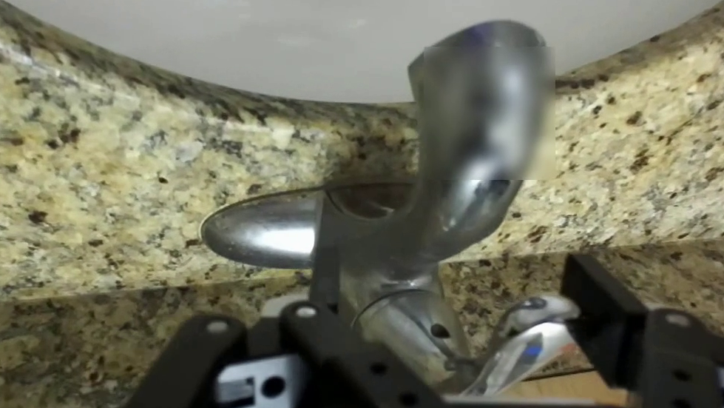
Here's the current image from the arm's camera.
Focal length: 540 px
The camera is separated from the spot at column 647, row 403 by 8.8 centimetres.
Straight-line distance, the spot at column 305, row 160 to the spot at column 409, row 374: 15.8 centimetres.
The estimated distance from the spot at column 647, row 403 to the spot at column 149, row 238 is 22.3 centimetres.
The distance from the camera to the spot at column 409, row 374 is 9.3 centimetres.
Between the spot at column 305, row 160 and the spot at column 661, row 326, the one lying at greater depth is the spot at column 305, row 160.
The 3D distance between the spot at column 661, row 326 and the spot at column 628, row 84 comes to 17.0 centimetres.
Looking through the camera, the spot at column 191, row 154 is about 22.4 centimetres away.
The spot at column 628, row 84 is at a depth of 25.6 centimetres.
